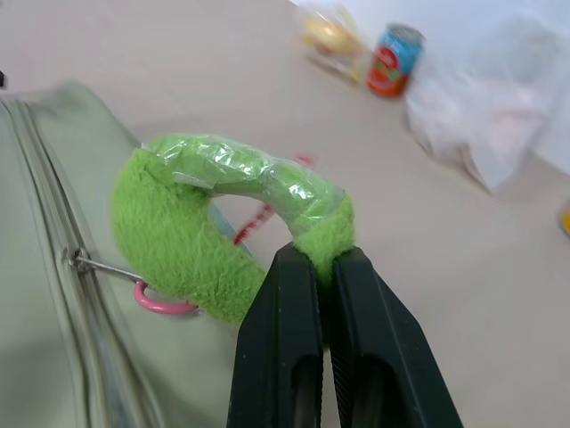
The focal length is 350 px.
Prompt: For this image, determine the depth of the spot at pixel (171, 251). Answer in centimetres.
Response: 9.6 centimetres.

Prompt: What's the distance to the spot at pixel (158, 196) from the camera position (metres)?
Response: Its depth is about 0.096 metres.

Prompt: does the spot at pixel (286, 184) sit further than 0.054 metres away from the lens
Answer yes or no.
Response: Yes

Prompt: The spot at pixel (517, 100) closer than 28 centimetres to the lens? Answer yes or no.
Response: No

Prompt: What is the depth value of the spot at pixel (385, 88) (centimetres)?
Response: Its depth is about 52.0 centimetres.

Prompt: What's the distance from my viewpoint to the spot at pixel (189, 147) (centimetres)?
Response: Around 9.6 centimetres.

